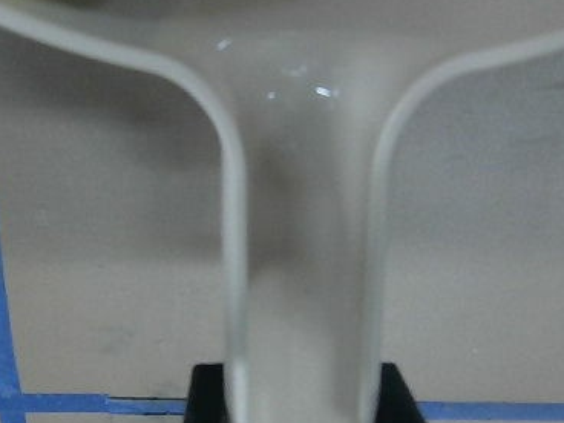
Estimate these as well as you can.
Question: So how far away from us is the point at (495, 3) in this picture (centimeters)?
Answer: 15.6

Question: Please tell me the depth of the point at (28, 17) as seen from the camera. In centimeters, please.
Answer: 13.2

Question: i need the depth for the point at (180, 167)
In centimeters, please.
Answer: 22.2

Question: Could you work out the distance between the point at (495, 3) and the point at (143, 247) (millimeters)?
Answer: 132

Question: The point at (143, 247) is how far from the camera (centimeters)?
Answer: 23.3

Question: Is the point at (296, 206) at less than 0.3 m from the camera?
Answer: Yes

